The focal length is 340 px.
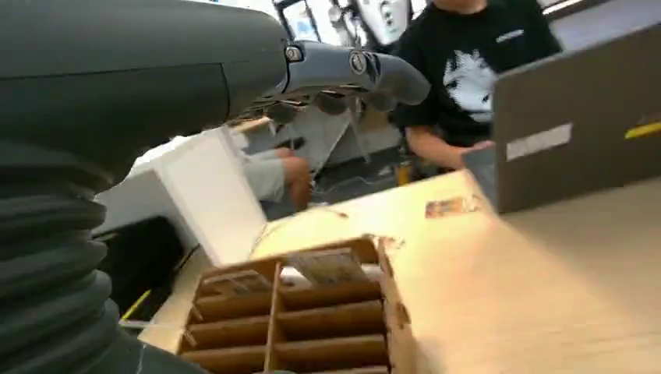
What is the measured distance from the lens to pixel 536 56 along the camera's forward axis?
71.3 cm

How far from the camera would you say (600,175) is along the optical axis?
435 mm

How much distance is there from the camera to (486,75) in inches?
29.26

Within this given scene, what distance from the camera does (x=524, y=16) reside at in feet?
2.284

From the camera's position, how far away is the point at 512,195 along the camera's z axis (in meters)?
0.456

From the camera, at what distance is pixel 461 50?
0.735 m

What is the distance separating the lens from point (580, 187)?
0.447m

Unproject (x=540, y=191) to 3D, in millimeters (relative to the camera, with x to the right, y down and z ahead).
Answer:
(279, 3, 451)

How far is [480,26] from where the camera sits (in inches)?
28.08

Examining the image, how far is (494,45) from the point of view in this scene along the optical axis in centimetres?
71.7

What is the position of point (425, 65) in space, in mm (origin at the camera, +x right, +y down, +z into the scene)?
(207, -288, 775)
